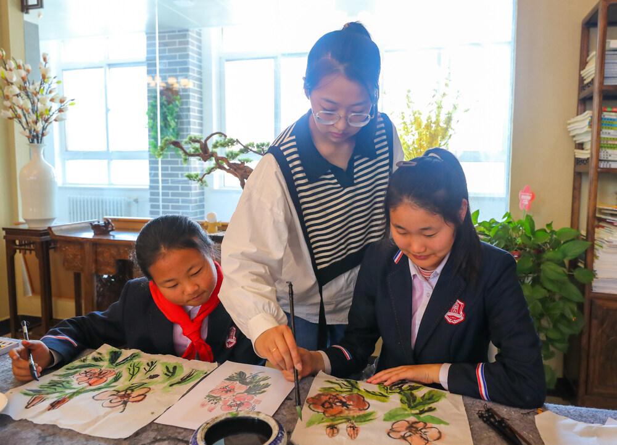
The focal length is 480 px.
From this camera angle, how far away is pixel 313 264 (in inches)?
49.3

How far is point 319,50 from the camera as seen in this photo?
1.11m

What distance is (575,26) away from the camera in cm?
237

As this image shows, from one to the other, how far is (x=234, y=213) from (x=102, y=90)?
398cm

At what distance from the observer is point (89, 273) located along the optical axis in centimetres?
283

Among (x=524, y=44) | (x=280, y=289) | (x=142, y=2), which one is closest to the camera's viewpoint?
(x=280, y=289)

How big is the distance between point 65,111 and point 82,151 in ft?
6.24

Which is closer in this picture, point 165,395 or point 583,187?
point 165,395

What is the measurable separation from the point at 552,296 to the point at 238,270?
5.88ft

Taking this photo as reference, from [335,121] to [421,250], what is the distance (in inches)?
13.8

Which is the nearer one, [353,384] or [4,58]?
[353,384]

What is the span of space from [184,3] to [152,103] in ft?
2.58

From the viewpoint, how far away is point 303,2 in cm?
319

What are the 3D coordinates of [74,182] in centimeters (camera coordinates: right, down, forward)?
(-233, -40, 474)

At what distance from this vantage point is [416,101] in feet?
9.62

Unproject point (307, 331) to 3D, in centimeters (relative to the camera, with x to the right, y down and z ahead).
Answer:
(0, 30, 132)

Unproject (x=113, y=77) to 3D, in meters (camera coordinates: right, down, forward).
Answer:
(-1.77, -1.31, 4.34)

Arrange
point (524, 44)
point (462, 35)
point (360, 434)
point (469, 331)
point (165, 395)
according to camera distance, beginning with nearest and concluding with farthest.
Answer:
point (360, 434) → point (165, 395) → point (469, 331) → point (524, 44) → point (462, 35)

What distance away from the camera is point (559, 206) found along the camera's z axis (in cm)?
247

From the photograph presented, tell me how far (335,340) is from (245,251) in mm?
471

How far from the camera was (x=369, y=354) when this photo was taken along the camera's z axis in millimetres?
1128

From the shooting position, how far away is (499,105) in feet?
9.23

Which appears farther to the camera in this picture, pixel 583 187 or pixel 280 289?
pixel 583 187
